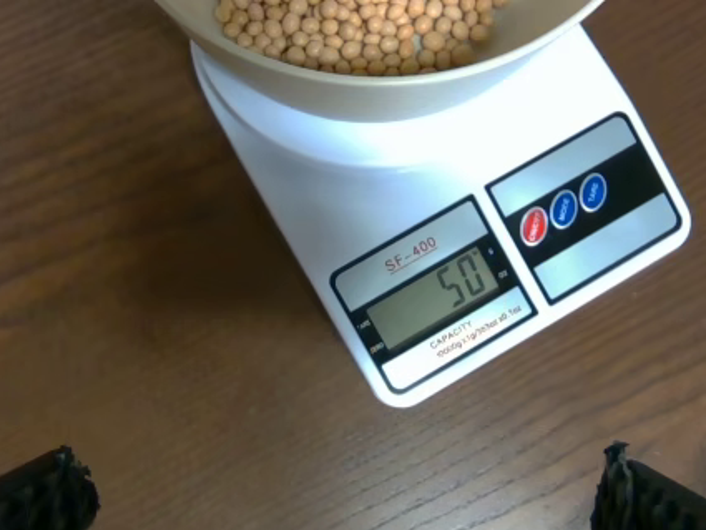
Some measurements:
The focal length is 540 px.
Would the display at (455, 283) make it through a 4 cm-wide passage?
Yes.

